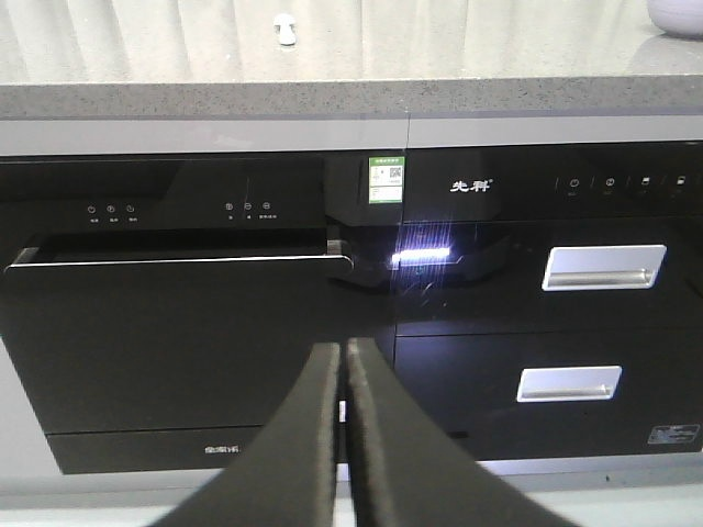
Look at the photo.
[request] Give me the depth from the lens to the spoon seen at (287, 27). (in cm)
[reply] 81.1 cm
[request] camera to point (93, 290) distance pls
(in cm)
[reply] 75.7 cm
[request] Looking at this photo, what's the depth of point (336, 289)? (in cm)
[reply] 78.0 cm
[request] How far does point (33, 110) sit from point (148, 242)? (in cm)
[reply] 20.5 cm
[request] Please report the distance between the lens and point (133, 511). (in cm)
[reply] 103.6 cm
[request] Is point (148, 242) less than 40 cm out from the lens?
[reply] No
